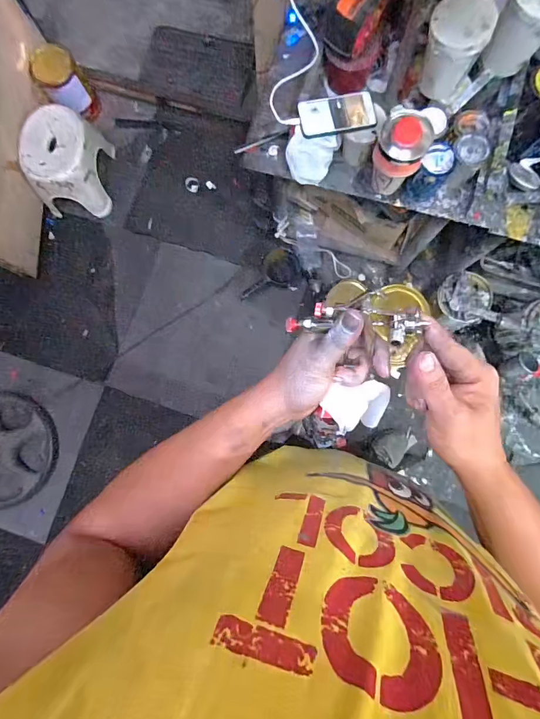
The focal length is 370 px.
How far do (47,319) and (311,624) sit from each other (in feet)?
5.73

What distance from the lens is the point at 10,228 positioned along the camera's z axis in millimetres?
1413

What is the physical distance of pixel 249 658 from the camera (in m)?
0.17

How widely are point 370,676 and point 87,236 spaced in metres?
1.78

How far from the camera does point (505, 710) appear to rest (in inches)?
7.05

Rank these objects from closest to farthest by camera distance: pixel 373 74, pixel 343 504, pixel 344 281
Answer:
pixel 343 504 < pixel 373 74 < pixel 344 281

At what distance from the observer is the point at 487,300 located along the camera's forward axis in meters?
1.20

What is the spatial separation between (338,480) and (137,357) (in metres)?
1.28

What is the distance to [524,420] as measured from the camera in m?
1.33

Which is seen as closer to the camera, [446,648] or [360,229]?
[446,648]

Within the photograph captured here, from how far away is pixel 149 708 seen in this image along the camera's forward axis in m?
0.16

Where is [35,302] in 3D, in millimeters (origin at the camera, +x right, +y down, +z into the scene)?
(-1000, -242, 1591)

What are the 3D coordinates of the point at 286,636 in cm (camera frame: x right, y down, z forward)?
(0.8, 14.0, 18.9)

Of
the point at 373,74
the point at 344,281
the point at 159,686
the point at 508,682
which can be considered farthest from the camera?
the point at 344,281

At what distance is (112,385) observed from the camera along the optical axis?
146.6cm

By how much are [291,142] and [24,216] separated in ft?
3.84

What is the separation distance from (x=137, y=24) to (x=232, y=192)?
3.316 ft

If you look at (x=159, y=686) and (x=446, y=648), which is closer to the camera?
(x=159, y=686)

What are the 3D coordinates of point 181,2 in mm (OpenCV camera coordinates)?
(-407, -1644, 1716)

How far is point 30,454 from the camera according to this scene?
1.41 meters

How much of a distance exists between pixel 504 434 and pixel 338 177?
3.548 feet

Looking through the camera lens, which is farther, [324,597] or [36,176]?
[36,176]

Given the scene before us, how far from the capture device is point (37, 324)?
63.30 inches
